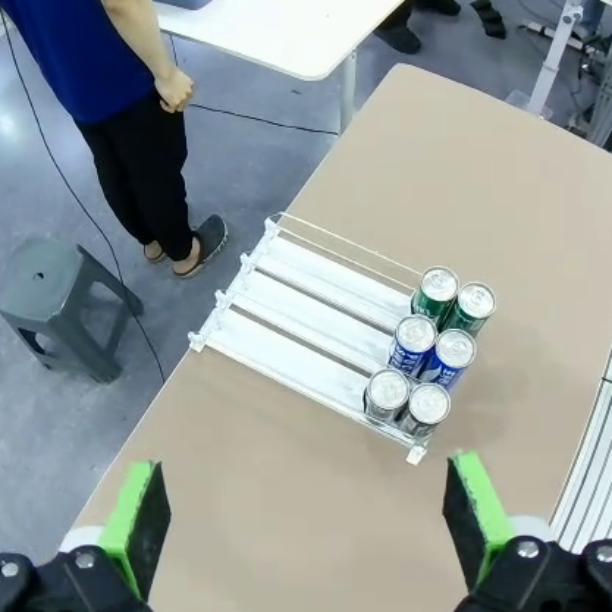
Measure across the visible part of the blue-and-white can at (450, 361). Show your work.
True span ≈ 4.6 cm
Opposite edges: (433, 351), (465, 369)
Span in pixels = √((465 − 433)² + (369 − 351)²) = 37 px
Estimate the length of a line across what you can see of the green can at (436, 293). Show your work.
True span ≈ 4.8 cm
Opposite edges: (420, 285), (453, 301)
Span in pixels = √((453 − 420)² + (301 − 285)²) = 37 px
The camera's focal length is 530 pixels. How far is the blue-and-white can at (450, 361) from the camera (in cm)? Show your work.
Depth = focal length × true span ÷ span in pixels = 530 × 4.6 ÷ 37 = 65.9 cm
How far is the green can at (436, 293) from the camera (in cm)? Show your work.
Depth = focal length × true span ÷ span in pixels = 530 × 4.8 ÷ 37 = 68.8 cm
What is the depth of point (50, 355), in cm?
166.1
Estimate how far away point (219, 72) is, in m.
2.32
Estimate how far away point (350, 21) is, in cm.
113.9
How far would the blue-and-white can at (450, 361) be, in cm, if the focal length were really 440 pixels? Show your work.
Depth = focal length × true span ÷ span in pixels = 440 × 4.6 ÷ 37 = 54.7 cm
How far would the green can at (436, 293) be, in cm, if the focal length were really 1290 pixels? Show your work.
Depth = focal length × true span ÷ span in pixels = 1290 × 4.8 ÷ 37 = 167.4 cm
